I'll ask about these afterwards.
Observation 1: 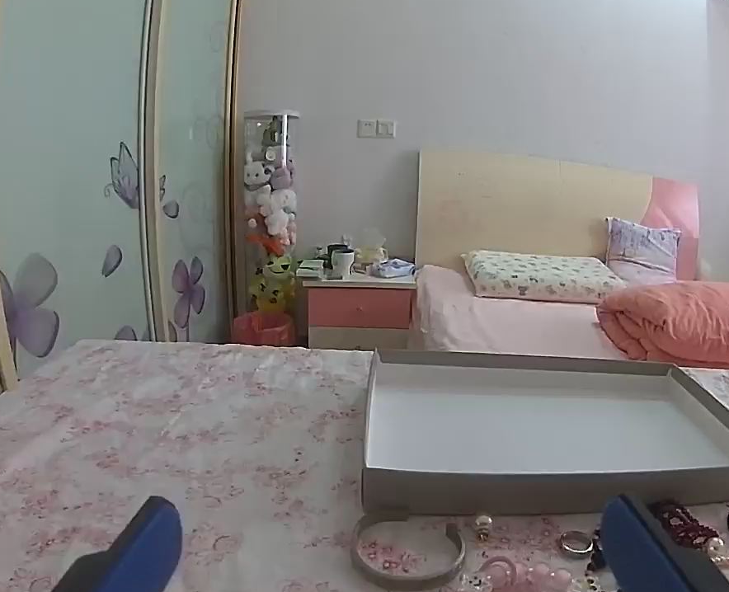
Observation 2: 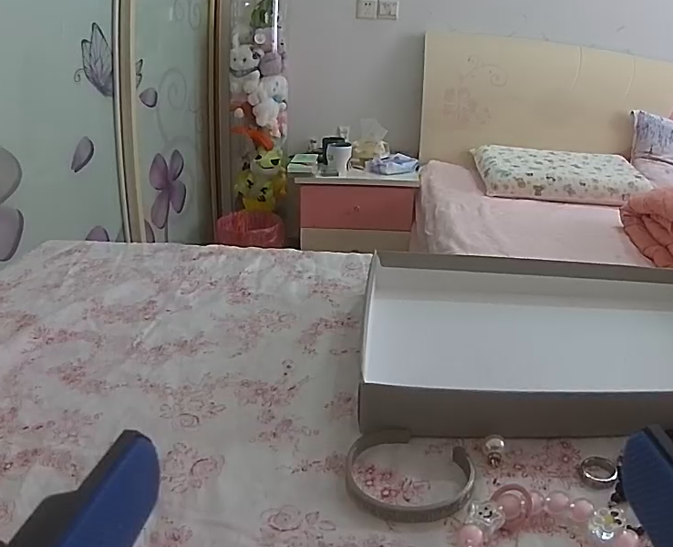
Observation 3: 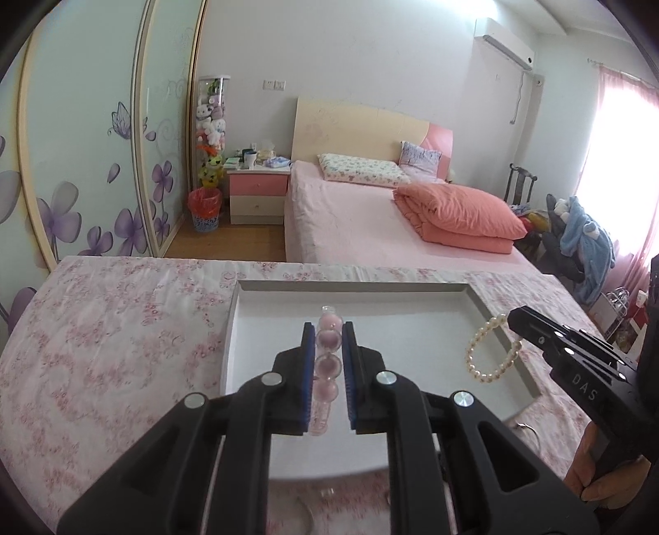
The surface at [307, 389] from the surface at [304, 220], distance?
1.15 m.
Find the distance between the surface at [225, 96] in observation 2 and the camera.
2.30 m.
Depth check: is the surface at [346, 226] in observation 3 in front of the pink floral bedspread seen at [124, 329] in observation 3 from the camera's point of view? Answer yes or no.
No.
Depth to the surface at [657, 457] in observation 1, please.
0.35 m.
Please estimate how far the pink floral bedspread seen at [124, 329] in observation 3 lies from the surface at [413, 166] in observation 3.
2.21 m.
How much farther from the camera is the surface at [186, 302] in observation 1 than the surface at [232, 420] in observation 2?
1.55 m.
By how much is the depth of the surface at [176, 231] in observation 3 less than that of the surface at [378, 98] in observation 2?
0.60 m.
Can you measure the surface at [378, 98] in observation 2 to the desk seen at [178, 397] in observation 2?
2.12 m.
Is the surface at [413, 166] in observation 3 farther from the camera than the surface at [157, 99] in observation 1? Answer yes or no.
Yes.
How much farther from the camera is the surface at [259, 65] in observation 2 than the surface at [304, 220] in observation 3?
0.88 m.
